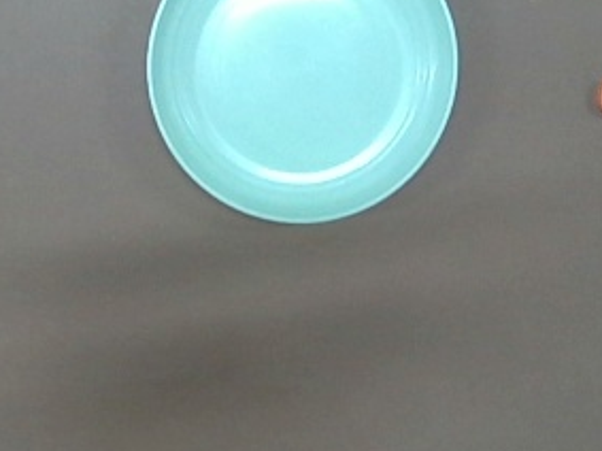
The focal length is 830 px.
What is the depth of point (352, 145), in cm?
54.9
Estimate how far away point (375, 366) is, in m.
0.585
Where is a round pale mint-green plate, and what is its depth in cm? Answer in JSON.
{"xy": [303, 41], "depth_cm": 53.7}
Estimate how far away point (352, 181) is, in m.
0.548
